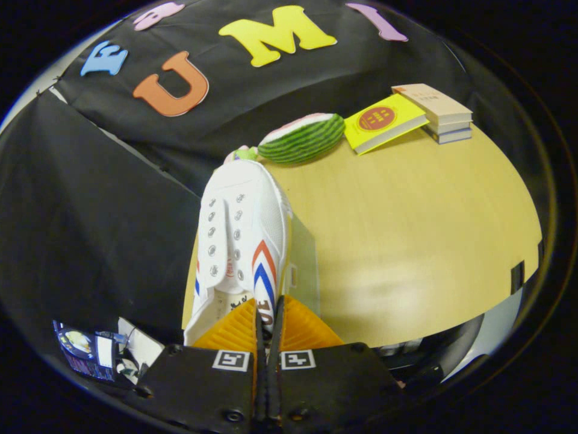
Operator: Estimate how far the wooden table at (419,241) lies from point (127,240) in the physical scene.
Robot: That's roughly 1.137 m.
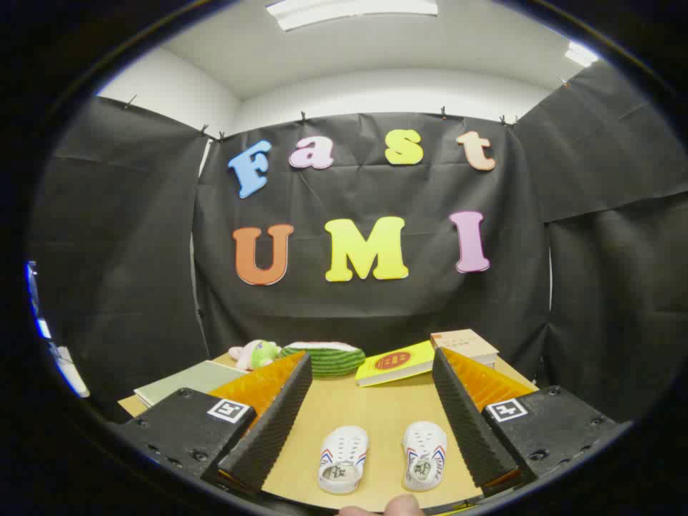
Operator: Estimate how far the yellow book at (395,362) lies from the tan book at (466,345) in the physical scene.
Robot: That's roughly 0.241 m.
